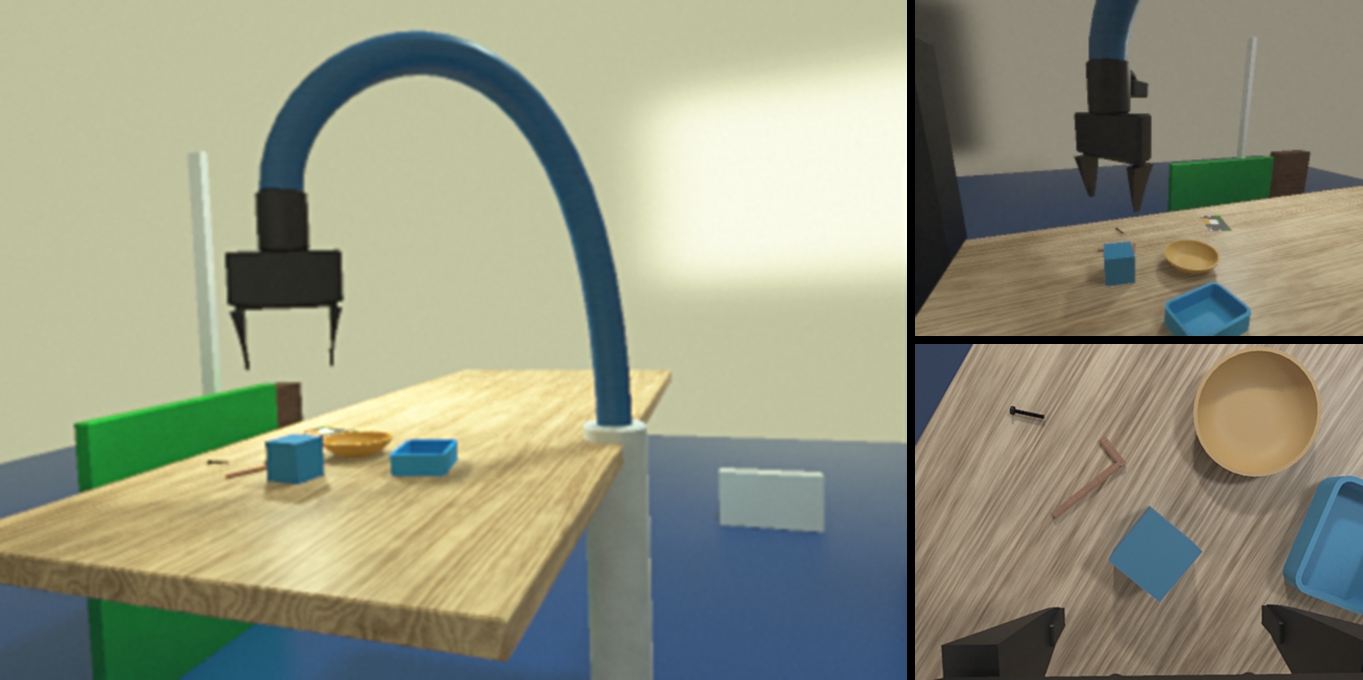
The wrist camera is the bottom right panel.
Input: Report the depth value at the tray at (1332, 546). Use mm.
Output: about 295mm
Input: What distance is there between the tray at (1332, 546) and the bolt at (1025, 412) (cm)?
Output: about 28.5cm
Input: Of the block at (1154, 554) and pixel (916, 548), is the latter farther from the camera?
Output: yes
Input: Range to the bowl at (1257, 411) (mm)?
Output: about 287mm
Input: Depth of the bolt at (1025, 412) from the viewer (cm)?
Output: about 28.7cm
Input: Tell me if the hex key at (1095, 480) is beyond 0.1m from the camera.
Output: yes
